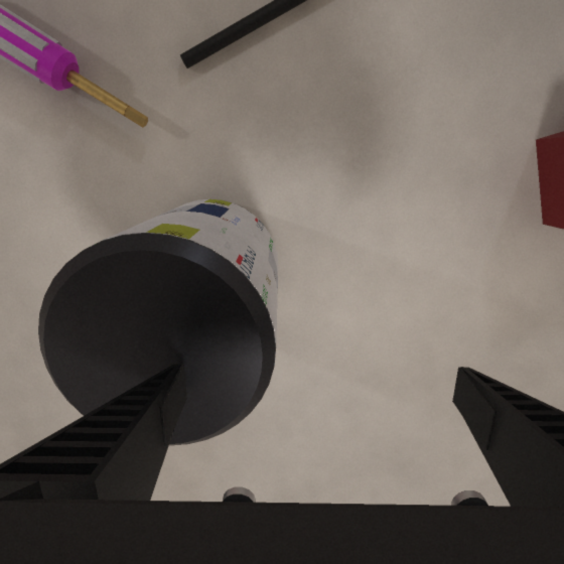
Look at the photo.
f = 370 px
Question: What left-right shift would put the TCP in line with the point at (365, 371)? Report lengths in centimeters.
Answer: right: 4.1

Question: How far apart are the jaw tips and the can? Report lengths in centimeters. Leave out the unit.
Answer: 4.9

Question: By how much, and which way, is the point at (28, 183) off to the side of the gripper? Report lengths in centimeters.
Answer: left: 15.2

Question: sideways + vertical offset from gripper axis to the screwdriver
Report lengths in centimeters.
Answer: left: 11.7 and up: 10.6

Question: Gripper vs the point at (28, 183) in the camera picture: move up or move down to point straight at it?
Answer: up

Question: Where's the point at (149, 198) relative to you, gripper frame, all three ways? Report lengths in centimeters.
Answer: left: 8.7, up: 4.4 and forward: 11.2

